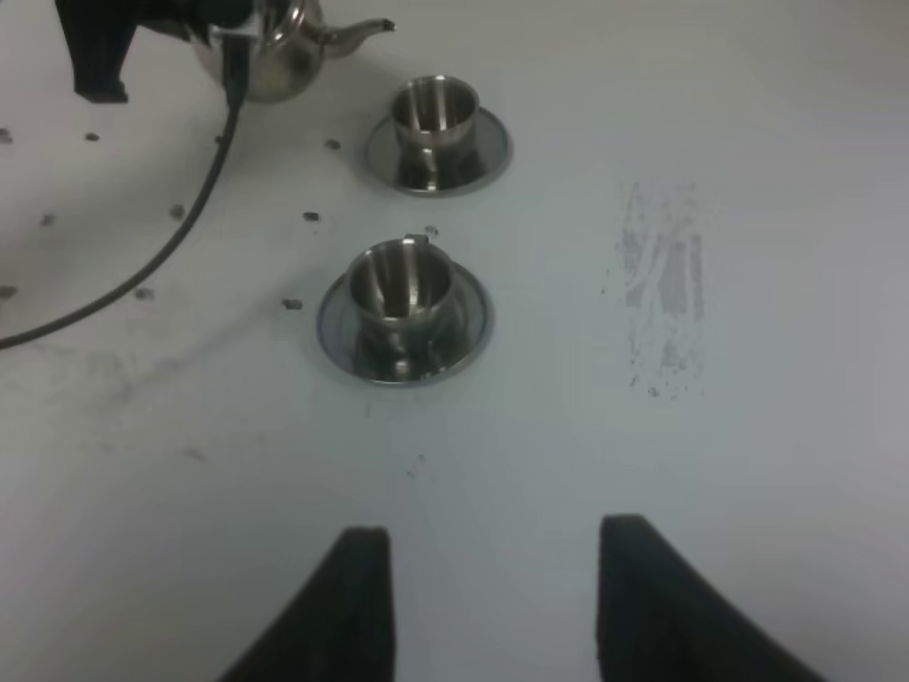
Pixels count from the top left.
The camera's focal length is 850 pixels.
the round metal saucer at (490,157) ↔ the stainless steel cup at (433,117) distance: 4.5 cm
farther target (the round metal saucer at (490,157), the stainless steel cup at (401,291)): the round metal saucer
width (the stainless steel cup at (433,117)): 5.2 cm
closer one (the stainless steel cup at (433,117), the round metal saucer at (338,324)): the round metal saucer
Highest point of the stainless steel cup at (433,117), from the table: 4.0 cm
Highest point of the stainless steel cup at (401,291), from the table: 4.3 cm
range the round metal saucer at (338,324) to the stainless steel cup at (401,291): 3.9 cm
